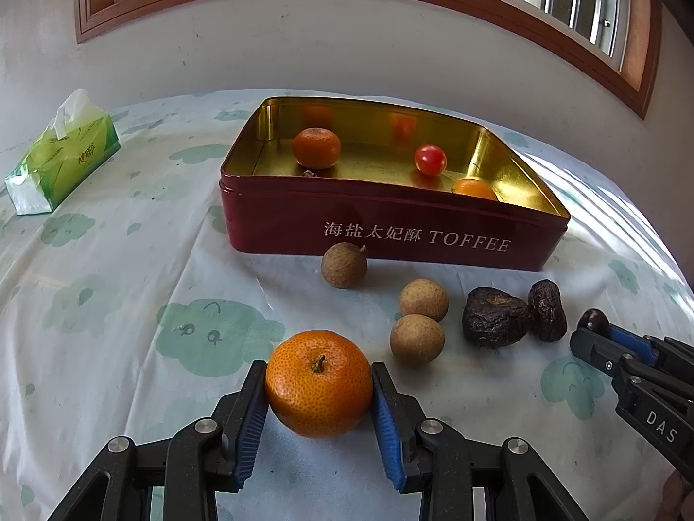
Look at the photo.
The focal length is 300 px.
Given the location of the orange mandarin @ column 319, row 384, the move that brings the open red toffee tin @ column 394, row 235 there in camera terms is 0.04 m left, 0.06 m down and 0.07 m back.
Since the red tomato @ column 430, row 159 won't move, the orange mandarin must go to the right in the image to meet it.
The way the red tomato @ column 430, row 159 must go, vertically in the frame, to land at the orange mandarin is down.
